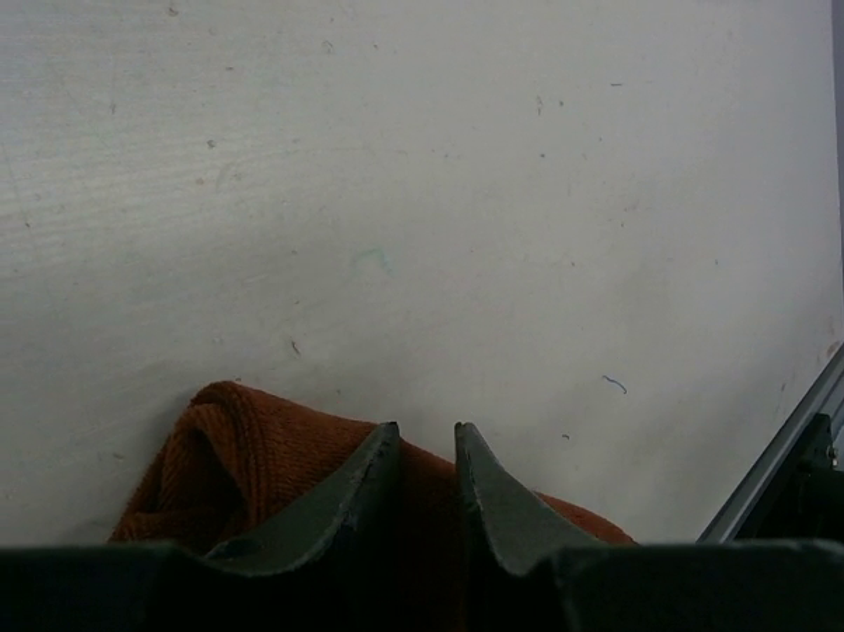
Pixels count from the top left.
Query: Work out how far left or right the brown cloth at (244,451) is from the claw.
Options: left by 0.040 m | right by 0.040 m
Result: left by 0.040 m
